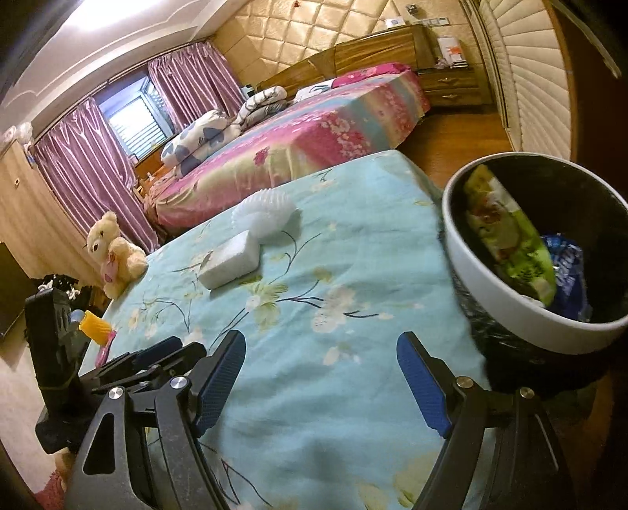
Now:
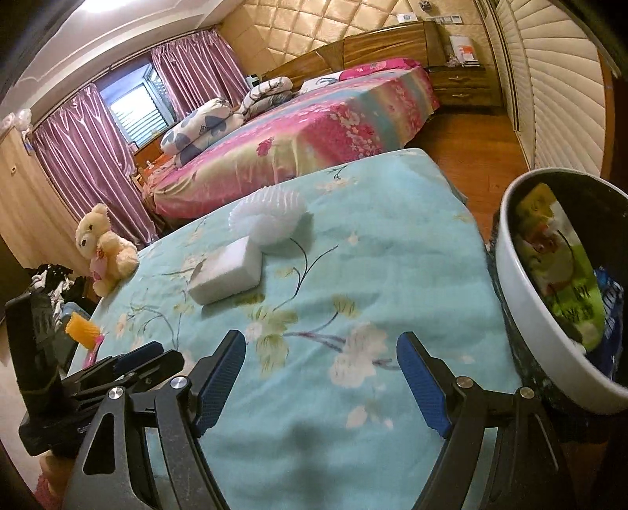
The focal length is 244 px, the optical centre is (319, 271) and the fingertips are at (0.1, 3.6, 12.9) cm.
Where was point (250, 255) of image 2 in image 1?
[250, 246]
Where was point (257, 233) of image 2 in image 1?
[255, 228]
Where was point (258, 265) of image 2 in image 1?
[256, 254]
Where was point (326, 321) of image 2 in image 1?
[309, 287]
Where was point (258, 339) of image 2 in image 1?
[257, 307]
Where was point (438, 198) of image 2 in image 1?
[402, 190]
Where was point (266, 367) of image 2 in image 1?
[262, 327]
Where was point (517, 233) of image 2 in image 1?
[466, 209]
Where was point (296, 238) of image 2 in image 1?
[287, 230]
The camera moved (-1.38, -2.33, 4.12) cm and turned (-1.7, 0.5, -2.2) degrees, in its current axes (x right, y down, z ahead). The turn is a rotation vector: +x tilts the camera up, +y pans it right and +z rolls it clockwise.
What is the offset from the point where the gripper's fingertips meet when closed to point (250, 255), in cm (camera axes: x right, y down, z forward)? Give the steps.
Same point in image 1: (250, 246)
Lens distortion: too large to triangulate
Depth by eye ≈ 19.4 cm
Right of the camera ≈ -5.7 cm
Down from the camera ≈ -1.2 cm
From the fingertips = (right, down, depth) - fingertips = (-5.7, -1.2, 19.4) - (0.1, 3.6, 12.9) = (-5.8, -4.8, 6.5) cm
Would closing now pinch that exact spot? no
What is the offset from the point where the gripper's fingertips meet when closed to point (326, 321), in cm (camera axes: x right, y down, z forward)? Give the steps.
Same point in image 1: (309, 287)
Lens distortion: small
Corrected for the turn = (309, 287) rotated by (1.7, -0.5, 2.2) degrees = (306, 279)
Shift in y = 279 - 321 = -42 px
Pixels from centre = 279 - 271 = 8 px
Depth = (focal length * move down - pixels from centre * move ahead) / shift = (244 * (-2.33) - 8 * 4.12) / (-42) = (-568.52 - 32.96) / (-42) = -601.48 / (-42) = 14.3 cm
Right of the camera = (x - centre x) * depth / focal length = (326 - 319) * 14.3 / 244 = 0.4 cm
Down from the camera = (y - centre y) * depth / focal length = (321 - 271) * 14.3 / 244 = 2.9 cm
From the fingertips = (right, down, depth) - fingertips = (0.4, 2.9, 14.3) - (0.1, 3.6, 12.9) = (0.3, -0.7, 1.4) cm
Would closing now pinch that exact spot? no
